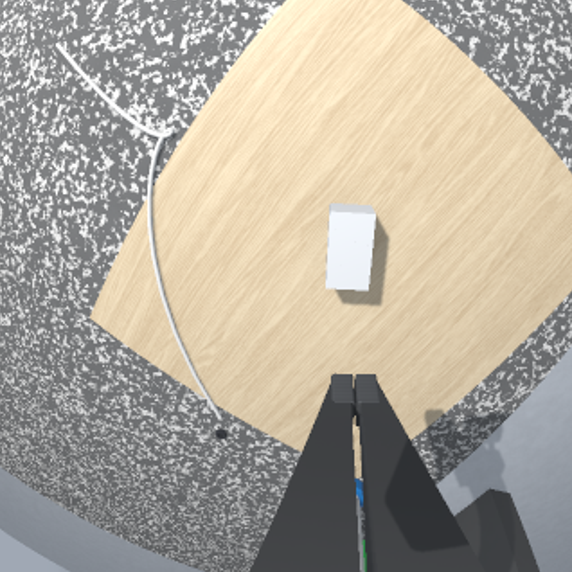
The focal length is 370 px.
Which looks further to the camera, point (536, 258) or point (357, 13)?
point (536, 258)

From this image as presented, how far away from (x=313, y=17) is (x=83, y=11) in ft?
0.790

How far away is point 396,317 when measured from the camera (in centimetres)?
37.1

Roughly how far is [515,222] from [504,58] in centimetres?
16.2

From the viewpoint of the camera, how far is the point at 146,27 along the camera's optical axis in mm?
278

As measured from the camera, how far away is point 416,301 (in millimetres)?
361

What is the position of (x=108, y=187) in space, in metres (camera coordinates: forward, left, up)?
(0.347, 0.185, 0.099)

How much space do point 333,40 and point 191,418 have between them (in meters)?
0.461

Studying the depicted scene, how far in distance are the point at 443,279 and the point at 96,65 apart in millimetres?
415

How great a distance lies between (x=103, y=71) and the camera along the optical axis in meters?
0.298

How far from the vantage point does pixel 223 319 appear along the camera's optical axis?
15.48 inches

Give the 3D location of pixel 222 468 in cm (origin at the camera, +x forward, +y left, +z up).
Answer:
(50.3, 9.9, -26.9)

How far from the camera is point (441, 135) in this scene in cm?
29.3

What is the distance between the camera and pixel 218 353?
41.3cm

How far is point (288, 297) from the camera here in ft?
1.229

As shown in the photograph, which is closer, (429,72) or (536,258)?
(429,72)

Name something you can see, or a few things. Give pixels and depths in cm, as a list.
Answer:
- block (349, 247): 30.9 cm
